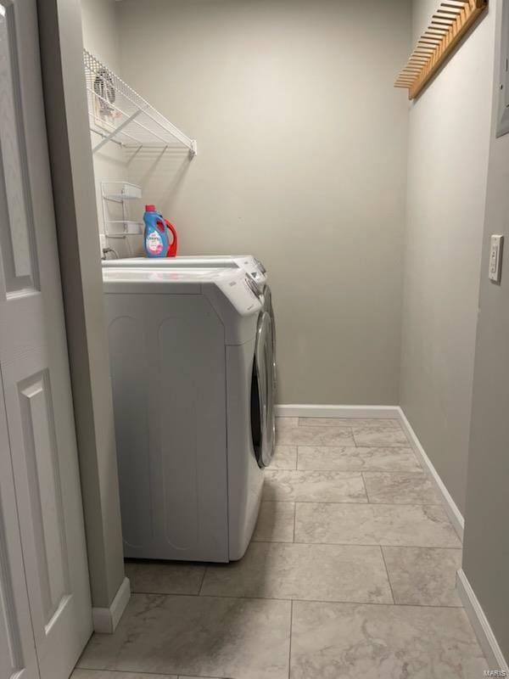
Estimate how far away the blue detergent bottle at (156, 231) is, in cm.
271.5
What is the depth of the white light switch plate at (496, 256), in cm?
124.6
